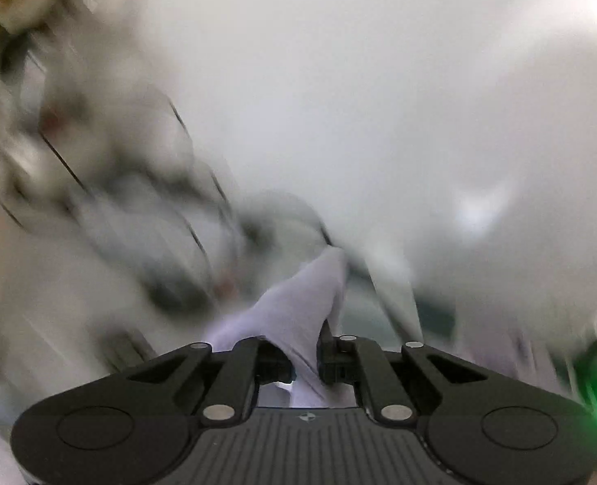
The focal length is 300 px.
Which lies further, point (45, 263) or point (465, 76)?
point (465, 76)

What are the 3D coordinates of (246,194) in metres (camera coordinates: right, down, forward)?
(-0.085, -0.079, 0.491)

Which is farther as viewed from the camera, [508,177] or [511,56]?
[508,177]

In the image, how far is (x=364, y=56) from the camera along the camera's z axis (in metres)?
0.35

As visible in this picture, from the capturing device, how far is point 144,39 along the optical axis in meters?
0.38

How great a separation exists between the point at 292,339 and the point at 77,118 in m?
0.46

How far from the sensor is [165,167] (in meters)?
0.48

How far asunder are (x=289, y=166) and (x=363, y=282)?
0.694 feet

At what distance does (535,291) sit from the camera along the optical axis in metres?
0.46

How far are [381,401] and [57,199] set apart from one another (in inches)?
16.75

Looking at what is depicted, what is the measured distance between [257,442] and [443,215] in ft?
1.52

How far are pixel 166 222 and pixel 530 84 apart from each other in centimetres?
53.3

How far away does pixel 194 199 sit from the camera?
44.1 centimetres

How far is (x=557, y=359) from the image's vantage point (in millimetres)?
506

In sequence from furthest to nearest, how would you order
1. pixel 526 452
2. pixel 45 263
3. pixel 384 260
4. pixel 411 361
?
pixel 384 260 > pixel 45 263 > pixel 411 361 > pixel 526 452

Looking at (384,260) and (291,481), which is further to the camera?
(384,260)

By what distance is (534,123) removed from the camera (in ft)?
1.04

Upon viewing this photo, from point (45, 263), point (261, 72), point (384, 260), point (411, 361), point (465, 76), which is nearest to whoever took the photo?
point (411, 361)

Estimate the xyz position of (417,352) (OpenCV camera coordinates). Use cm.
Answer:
(3.7, 3.4, 8.5)

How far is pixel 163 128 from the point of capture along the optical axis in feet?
1.50

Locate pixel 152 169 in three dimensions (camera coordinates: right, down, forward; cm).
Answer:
(-24.3, -12.2, 46.0)

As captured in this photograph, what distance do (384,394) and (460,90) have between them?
0.41 meters

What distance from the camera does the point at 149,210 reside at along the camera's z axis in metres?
0.38
